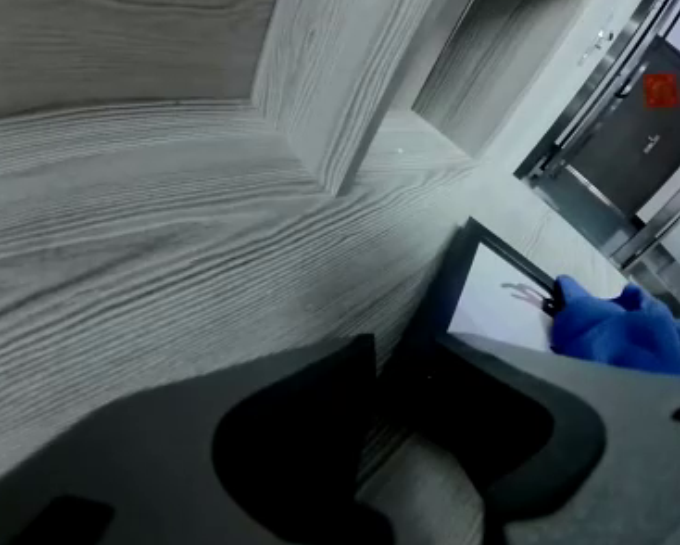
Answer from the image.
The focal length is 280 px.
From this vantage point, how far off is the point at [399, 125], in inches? 11.8 inches or so.
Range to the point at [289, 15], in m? I'd estimate 0.142 meters.
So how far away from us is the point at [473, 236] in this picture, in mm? 184 millimeters.
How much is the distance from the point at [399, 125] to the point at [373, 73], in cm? About 20.4 centimeters, straight-line.
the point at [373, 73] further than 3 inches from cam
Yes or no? yes
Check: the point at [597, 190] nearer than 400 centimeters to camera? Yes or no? yes
